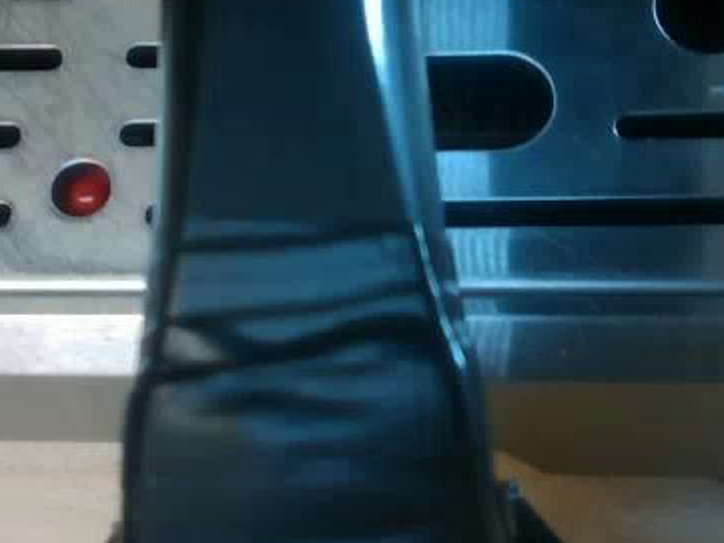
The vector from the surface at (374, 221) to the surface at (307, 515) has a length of 2.5 cm.
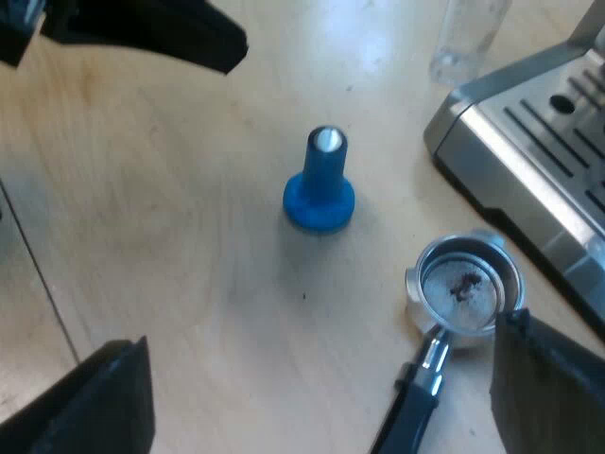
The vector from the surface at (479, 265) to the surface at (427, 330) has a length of 5.0 cm.
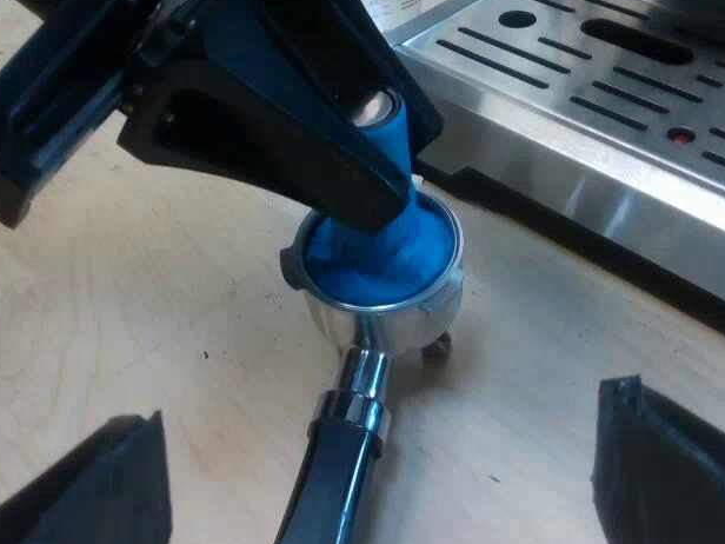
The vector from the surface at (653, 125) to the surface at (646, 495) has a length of 23.2 cm.
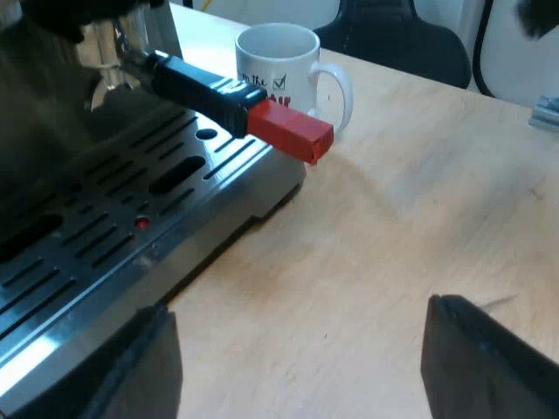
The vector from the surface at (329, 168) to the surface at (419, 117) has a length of 13.9 cm.
